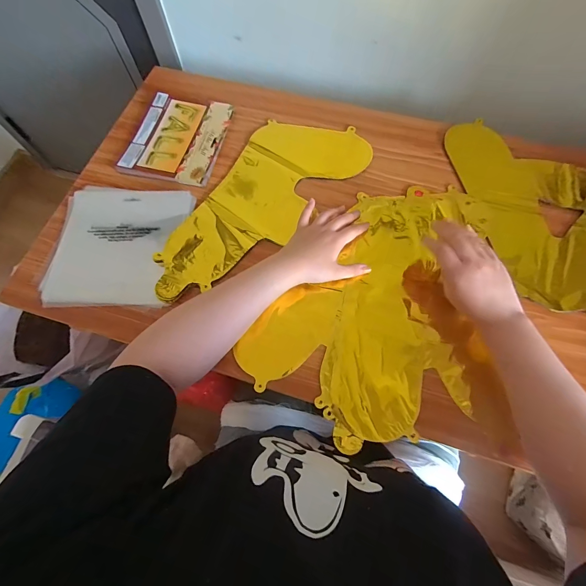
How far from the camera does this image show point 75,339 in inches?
37.15

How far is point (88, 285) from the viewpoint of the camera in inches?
19.47

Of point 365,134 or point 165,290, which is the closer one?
point 165,290

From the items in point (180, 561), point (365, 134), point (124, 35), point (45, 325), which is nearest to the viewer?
point (180, 561)

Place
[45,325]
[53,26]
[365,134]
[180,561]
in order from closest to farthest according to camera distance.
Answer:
[180,561], [365,134], [45,325], [53,26]

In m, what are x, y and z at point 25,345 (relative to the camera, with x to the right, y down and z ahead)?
(-0.876, 0.172, 1.021)

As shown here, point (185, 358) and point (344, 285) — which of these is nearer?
point (185, 358)

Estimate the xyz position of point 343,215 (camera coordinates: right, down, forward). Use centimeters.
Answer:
(8.1, -12.6, 50.6)

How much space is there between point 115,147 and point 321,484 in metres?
0.642

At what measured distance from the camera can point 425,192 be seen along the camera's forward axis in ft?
1.755

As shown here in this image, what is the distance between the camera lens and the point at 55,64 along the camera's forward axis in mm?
1261

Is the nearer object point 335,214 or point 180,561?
point 180,561

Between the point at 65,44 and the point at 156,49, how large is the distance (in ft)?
2.872

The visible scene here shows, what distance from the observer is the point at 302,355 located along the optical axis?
446 mm

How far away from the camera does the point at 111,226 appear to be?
1.691 feet

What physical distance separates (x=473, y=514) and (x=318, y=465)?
114.2 centimetres

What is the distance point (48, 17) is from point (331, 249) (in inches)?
60.46

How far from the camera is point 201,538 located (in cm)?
32.0

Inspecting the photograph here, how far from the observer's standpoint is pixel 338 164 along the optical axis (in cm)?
56.0

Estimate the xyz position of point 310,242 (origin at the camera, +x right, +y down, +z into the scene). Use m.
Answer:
(0.026, -0.075, 0.465)

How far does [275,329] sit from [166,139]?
413 mm

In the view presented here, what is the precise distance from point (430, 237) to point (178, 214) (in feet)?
1.366

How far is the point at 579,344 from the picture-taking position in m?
0.437
